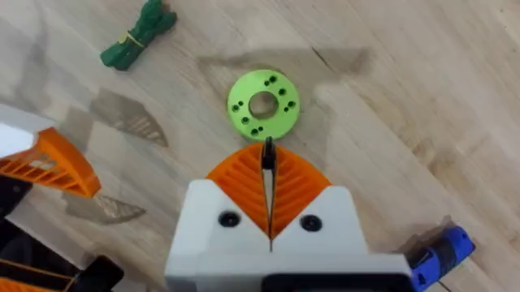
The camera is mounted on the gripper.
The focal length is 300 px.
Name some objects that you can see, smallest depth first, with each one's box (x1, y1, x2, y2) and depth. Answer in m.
- dark green bundle: [101, 0, 177, 71], 0.332 m
- green plastic ring: [228, 70, 300, 140], 0.368 m

